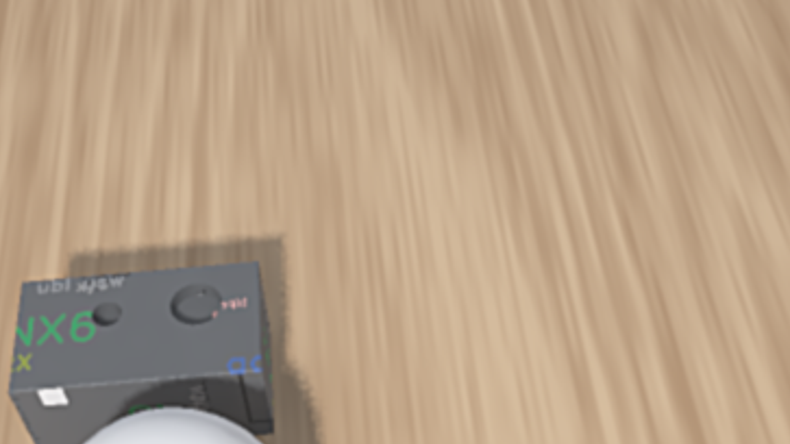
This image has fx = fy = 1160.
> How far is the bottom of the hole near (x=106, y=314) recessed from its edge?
0.005 metres
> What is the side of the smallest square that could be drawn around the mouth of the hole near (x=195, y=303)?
0.016 metres
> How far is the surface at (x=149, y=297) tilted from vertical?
90 deg
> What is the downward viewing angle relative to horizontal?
48 deg
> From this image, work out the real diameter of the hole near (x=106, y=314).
0.009 metres
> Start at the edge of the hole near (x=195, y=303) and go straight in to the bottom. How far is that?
0.006 metres
